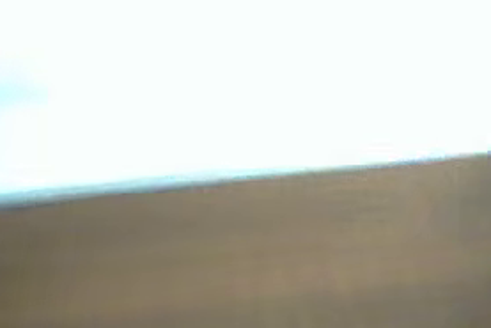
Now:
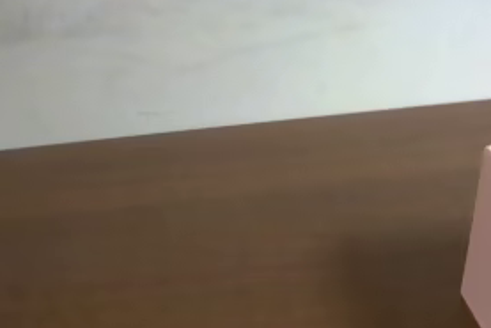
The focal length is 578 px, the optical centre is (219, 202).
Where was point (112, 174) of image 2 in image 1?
[140, 252]
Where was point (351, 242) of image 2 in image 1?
out of view
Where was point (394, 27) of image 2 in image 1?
[460, 72]
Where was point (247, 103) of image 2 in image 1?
[283, 148]
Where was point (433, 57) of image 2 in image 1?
out of view
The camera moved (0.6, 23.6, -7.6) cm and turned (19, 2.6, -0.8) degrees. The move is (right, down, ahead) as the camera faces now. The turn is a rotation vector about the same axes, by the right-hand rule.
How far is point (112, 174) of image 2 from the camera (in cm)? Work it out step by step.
In image 1: (140, 252)
Lens distortion: small
Corrected for the turn = (140, 252) rotated by (-19, -2.6, 0.8) degrees = (102, 458)
Disparity in y = 458 - 174 = 284 px
Pixels from centre = 458 - 202 = 256 px
Depth = (focal length * move down - pixels from centre * move ahead) / disparity = (578 * 23.6 - 256 * (-7.6)) / 284 = (13640.8 - (-1945.6)) / 284 = 15586.4 / 284 = 54.9 cm
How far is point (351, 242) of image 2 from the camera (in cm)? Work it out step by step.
In image 1: out of view, so can't triangulate
Depth: about 42.1 cm
